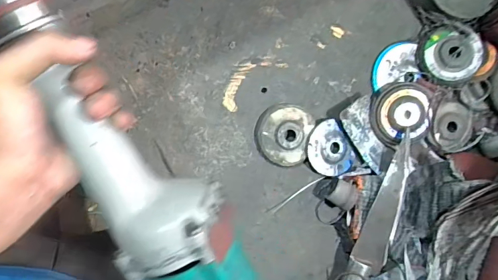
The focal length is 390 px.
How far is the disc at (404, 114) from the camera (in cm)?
52.7
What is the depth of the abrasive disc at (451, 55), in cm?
52.6
